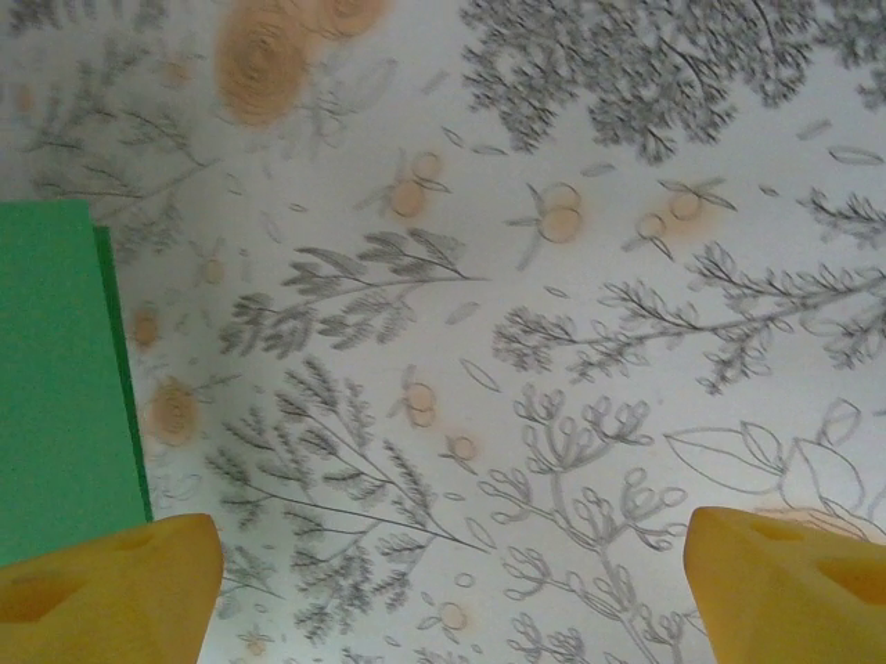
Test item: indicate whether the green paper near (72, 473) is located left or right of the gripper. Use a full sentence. To center on the green paper near (72, 473), the arm must translate left.
